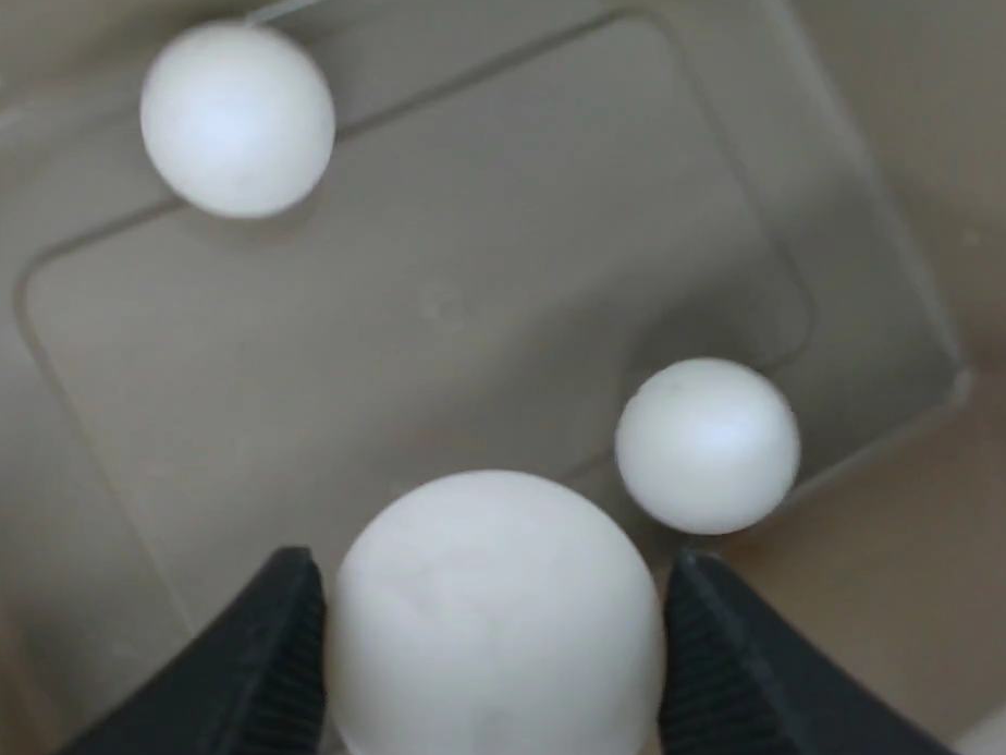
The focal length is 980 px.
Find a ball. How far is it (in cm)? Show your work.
Pixel: (495, 631)
Edges: (329, 616), (660, 616)
Span in the image = 660 − 329 = 331 px
Physical span ≈ 3.6 cm
Distance = focal length × physical span / span in the image = 980 × 3.6 / 331 = 10.7 cm
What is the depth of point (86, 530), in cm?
20.9
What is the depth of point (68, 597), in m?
0.207
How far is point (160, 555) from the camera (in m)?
0.212
